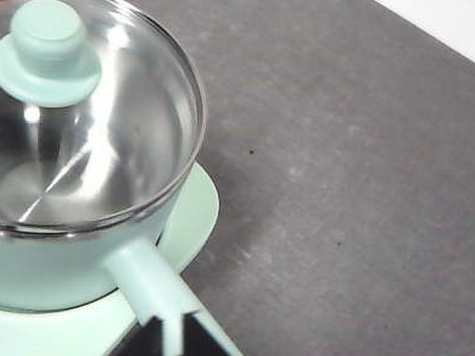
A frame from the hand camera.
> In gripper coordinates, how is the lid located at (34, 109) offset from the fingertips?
6 cm left, then 2 cm up, then 15 cm forward.
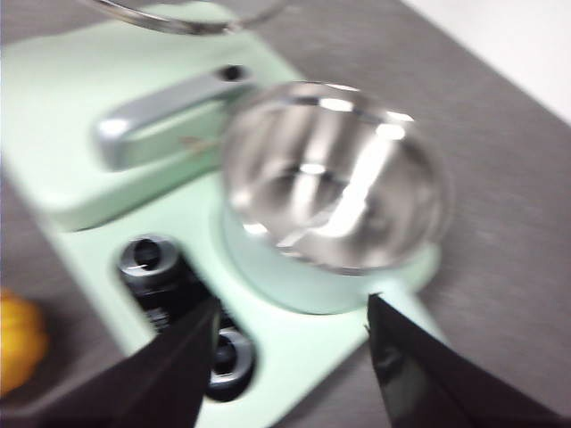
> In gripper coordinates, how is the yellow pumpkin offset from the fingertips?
18 cm left, then 11 cm down, then 12 cm forward.
